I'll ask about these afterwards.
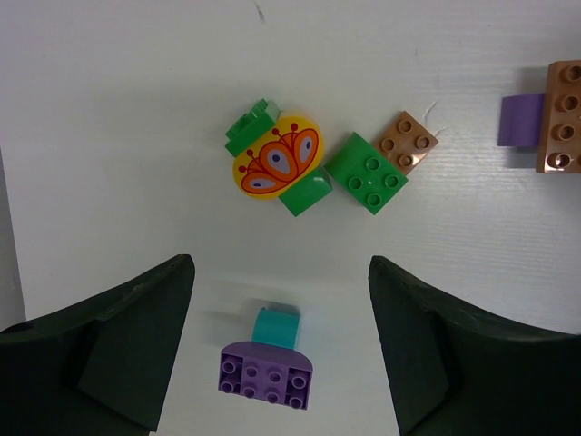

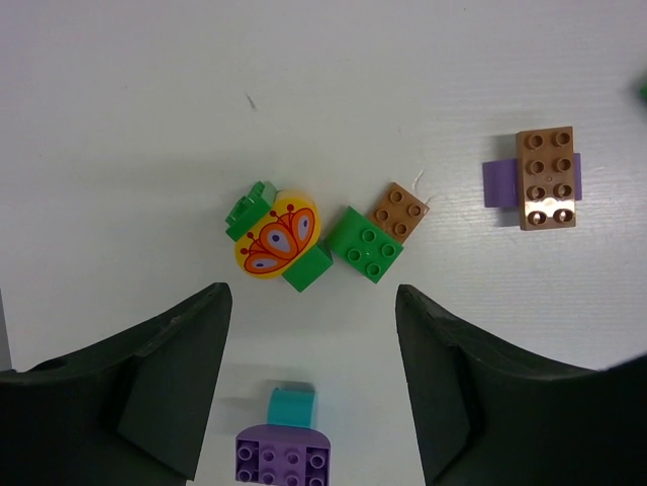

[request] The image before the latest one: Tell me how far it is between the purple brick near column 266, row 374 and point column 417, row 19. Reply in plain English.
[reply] The segment joining the purple brick near column 266, row 374 and point column 417, row 19 has a length of 25.4 centimeters.
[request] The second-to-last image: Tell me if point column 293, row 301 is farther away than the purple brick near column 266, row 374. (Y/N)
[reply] Y.
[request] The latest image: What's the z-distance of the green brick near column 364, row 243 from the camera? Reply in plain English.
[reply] In camera coordinates, the green brick near column 364, row 243 has a depth of 26.4 centimeters.
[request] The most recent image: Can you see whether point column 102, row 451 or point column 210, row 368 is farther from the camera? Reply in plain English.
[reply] Of point column 102, row 451 and point column 210, row 368, the one farther from the camera is point column 210, row 368.
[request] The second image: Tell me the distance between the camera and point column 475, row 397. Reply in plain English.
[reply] The distance between the camera and point column 475, row 397 comes out to 7.1 centimeters.
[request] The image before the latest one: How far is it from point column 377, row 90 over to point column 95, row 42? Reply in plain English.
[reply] The straight-line distance between point column 377, row 90 and point column 95, row 42 is 21.6 centimeters.
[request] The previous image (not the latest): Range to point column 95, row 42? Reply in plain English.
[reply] Point column 95, row 42 has a depth from the camera of 26.9 centimeters.
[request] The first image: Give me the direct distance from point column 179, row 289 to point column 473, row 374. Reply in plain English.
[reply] Going straight from point column 179, row 289 to point column 473, row 374 covers 10.4 centimeters.
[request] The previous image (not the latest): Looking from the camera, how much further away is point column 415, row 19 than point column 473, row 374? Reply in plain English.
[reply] From the viewpoint, point column 415, row 19 is farther than point column 473, row 374 by approximately 16.7 centimeters.
